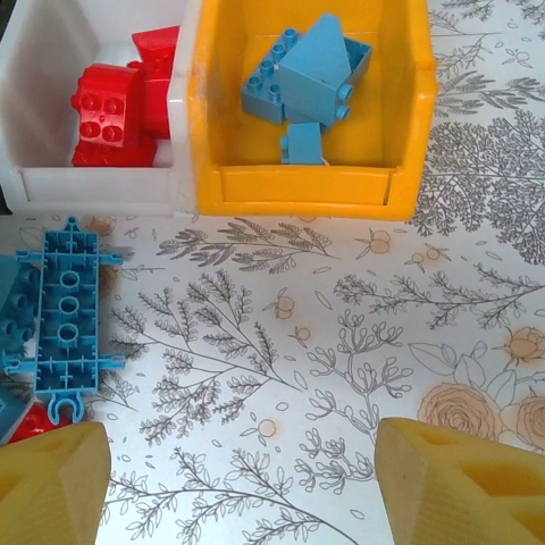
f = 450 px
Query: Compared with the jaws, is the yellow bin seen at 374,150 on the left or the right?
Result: Right.
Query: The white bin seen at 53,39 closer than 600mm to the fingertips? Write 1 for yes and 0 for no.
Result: 1
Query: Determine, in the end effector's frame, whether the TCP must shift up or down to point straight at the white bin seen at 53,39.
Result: Up.
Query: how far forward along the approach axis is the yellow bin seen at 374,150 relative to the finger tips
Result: 0.222m.
